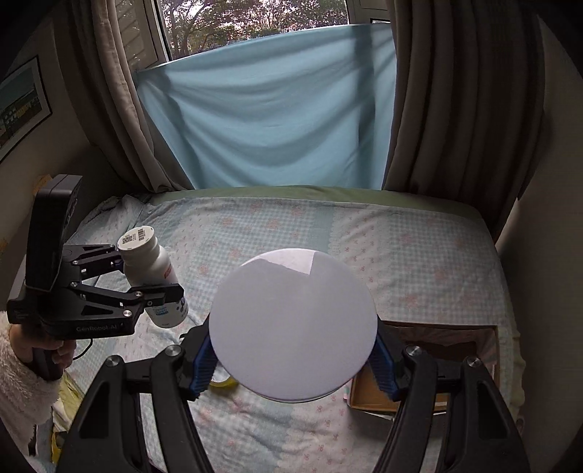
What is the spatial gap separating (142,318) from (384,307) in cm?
70.9

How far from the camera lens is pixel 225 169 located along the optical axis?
112.8 cm

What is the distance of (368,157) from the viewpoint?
896 mm

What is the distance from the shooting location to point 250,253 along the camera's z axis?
673mm

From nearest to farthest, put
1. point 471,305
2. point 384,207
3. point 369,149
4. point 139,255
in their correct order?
point 139,255 → point 471,305 → point 384,207 → point 369,149

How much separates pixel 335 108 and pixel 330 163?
273 millimetres

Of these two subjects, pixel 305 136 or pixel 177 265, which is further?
pixel 305 136

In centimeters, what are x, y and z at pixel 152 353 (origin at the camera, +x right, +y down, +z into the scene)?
(-39.8, 29.7, 49.4)

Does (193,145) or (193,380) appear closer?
(193,380)

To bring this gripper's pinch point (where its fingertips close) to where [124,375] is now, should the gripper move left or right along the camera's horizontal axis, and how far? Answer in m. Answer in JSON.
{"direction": "left", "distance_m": 0.065}

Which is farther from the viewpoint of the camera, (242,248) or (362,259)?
(242,248)

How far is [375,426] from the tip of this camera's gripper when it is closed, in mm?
419

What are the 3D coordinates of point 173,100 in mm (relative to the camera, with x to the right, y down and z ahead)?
(-597, -753, 822)

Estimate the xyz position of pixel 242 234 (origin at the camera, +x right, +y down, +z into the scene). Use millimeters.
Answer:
(-166, -49, 729)

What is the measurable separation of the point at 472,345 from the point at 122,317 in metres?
0.628

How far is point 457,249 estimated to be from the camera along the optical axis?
543mm

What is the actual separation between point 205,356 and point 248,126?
1041 millimetres

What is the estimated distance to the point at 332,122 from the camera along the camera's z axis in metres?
0.813

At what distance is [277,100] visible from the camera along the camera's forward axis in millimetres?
786

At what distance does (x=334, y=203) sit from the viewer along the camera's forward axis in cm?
73.3

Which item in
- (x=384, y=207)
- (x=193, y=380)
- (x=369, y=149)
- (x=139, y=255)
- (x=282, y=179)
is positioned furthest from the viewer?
(x=282, y=179)

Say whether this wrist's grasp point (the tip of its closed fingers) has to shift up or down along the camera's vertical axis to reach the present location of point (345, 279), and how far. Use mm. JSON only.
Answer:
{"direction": "up", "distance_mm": 24}

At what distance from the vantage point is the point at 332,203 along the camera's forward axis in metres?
0.736

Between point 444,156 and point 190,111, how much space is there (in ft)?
3.734

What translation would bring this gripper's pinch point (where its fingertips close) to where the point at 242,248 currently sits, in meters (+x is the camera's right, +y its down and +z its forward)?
(-0.159, -0.039, 0.562)

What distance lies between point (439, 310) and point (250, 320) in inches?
21.46

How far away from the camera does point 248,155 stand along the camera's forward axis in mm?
1030
